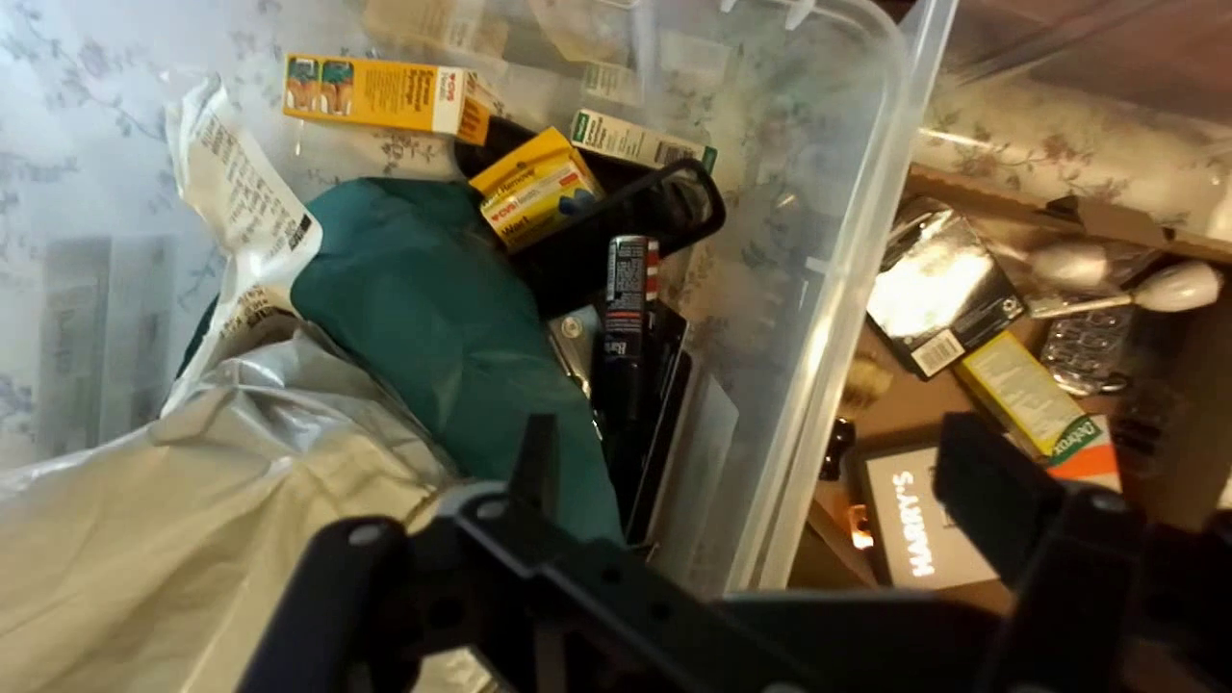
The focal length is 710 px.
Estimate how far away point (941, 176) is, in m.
0.49
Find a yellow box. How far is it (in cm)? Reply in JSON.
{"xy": [534, 187], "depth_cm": 51.3}
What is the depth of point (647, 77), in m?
0.51
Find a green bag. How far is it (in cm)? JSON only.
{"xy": [423, 317], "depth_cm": 31.0}
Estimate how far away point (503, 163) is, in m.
0.52
